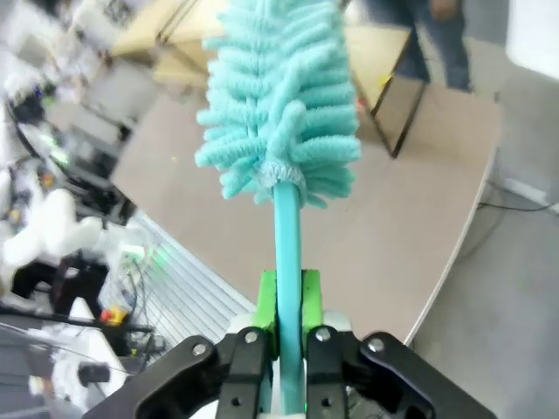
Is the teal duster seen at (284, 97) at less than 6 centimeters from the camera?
nope
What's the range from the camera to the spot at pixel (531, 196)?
It's about 107.6 centimeters away.
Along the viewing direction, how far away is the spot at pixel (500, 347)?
I'd say 100.1 centimeters.
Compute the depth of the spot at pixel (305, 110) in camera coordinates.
11.3 centimeters from the camera.
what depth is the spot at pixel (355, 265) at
The depth is 56.7 centimeters.
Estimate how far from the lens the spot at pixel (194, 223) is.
Somewhere near 82.1 centimeters.
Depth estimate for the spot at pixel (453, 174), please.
51.4 centimeters, roughly.
